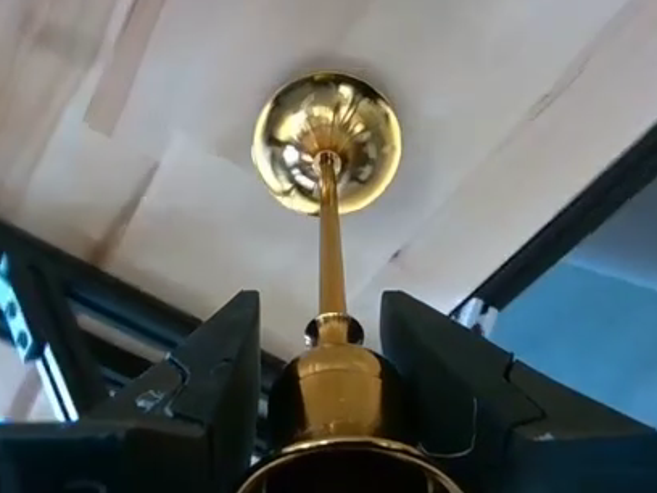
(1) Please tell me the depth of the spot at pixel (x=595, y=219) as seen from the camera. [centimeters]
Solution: 28.0 centimeters
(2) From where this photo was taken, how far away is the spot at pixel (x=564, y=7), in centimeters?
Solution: 22.3 centimeters
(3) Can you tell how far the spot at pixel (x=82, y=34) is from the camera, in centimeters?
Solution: 22.6 centimeters
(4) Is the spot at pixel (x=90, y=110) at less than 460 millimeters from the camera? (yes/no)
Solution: yes
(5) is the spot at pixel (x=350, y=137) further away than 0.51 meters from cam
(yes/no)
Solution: no
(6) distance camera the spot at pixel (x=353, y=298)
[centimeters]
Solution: 31.2 centimeters
